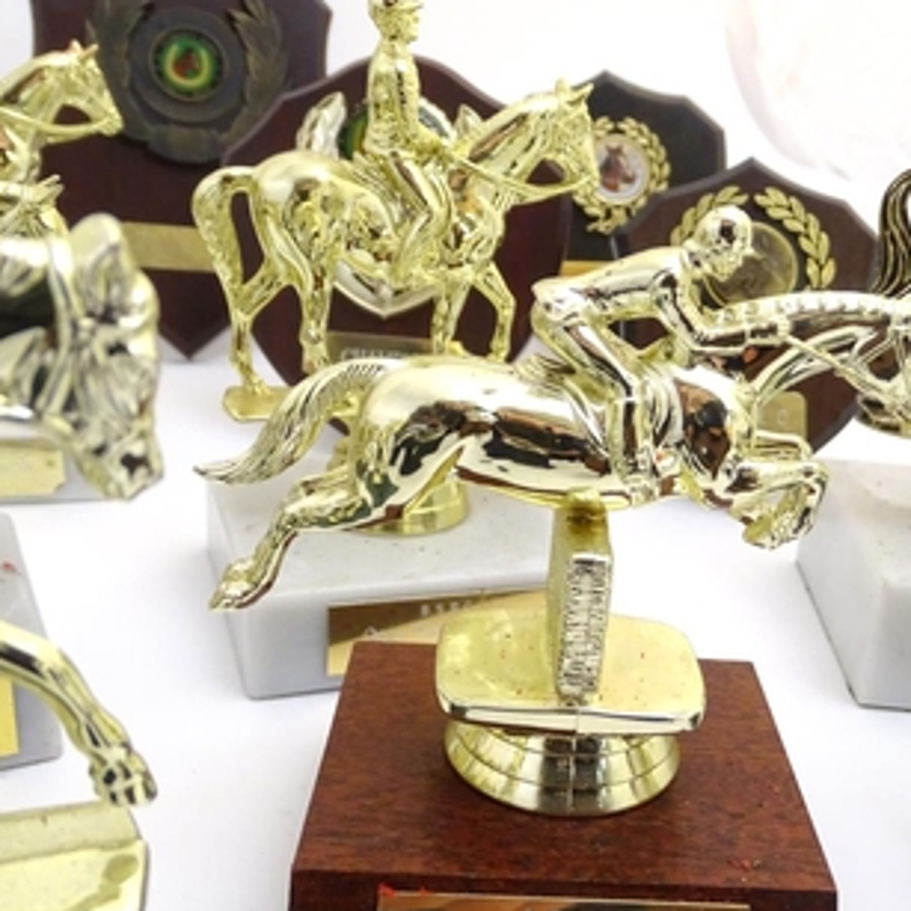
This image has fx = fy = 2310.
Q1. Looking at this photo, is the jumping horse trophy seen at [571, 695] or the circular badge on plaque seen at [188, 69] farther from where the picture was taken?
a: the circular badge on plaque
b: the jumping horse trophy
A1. a

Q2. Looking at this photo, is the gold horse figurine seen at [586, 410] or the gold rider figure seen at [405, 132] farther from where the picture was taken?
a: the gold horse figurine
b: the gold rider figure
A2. b

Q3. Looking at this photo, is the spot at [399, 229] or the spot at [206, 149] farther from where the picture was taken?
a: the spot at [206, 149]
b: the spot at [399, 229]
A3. a

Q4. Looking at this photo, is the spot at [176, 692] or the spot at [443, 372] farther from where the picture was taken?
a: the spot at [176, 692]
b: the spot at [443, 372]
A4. a

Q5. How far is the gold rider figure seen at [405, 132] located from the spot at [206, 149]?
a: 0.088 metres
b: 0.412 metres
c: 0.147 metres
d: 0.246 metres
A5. c

